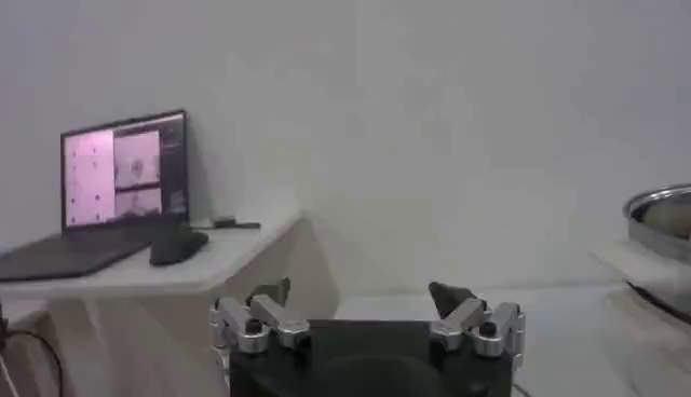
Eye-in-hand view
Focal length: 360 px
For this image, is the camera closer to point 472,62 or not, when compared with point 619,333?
No
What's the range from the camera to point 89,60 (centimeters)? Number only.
80.3
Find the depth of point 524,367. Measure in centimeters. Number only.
48.5
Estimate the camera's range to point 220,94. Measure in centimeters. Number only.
74.8
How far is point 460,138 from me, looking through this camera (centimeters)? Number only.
66.3
